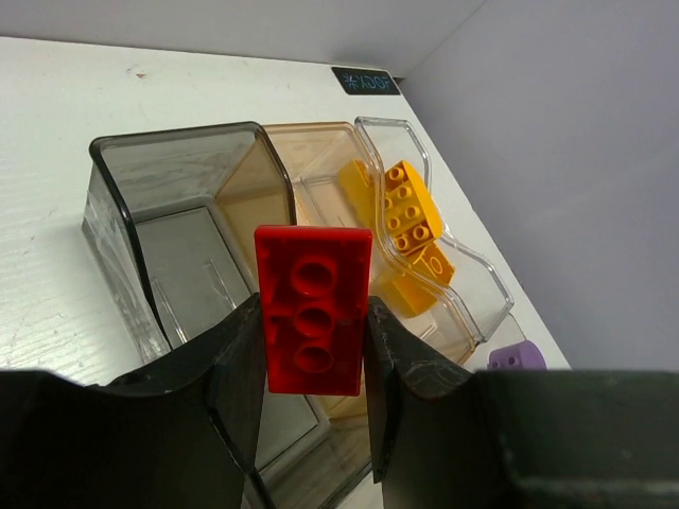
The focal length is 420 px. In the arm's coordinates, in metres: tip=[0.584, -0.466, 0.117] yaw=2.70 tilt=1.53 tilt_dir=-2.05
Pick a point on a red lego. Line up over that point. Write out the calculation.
Red lego: at (314, 269)
Spot straight below the gripper: (210, 374)
Gap right in the image ≈ -0.020 m (measured in the arm's xy plane; from this camera angle, the point appears right of the landing spot)
Gap up in the image ≈ -0.007 m (measured in the arm's xy plane; from this camera angle, the point appears above the landing spot)
Image right, in the arm's axes = (cos(yaw), sin(yaw)) = (cos(2.70), sin(2.70)) = (-0.904, 0.427)
Image up, in the arm's axes = (-sin(yaw), cos(yaw)) = (-0.427, -0.904)
Move = gap right × image right + gap up × image up = -0.020 × (-0.904, 0.427) + (-0.007) × (-0.427, -0.904) = (0.021, -0.002) m
Target = tip + move = (0.584, -0.466) + (0.021, -0.002) = (0.605, -0.468) m
Length of the move = √(0.021² + (-0.002)²) = 0.021 m
Lined up before the move (within 0.02 m)? 0.021 ≥ 0.02, so no
